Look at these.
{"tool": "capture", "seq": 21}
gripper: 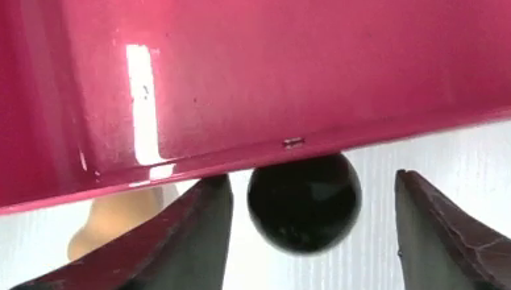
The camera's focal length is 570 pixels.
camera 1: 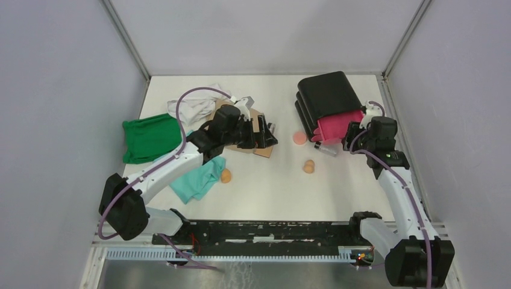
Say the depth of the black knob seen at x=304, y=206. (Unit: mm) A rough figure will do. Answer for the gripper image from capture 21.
133 mm.

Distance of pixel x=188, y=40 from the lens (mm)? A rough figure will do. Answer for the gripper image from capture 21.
168 mm.

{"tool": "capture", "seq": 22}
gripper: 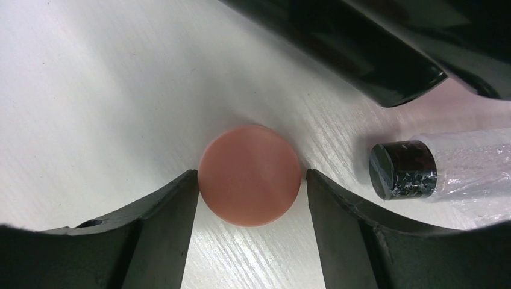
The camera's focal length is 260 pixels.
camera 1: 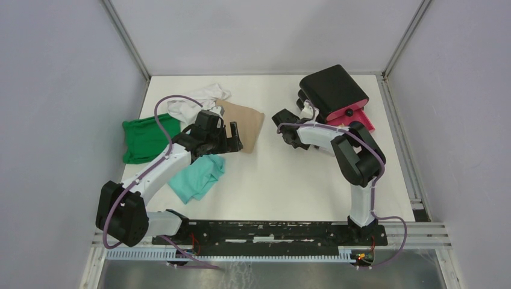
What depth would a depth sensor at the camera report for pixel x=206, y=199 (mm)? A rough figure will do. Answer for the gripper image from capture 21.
121 mm.

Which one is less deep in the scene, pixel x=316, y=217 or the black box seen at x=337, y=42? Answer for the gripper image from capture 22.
The black box seen at x=337, y=42.

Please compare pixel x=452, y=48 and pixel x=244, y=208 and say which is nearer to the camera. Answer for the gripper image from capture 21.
Pixel x=452, y=48.

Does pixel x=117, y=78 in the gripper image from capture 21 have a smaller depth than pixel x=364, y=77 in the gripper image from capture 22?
No.

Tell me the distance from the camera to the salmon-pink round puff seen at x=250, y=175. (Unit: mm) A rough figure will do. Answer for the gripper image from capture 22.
137 mm.

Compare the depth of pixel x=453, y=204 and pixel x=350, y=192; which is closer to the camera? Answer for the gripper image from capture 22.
Pixel x=350, y=192.

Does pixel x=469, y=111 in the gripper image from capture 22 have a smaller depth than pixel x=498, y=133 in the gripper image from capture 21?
Yes.

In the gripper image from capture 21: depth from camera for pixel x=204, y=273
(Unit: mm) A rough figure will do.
115 mm.

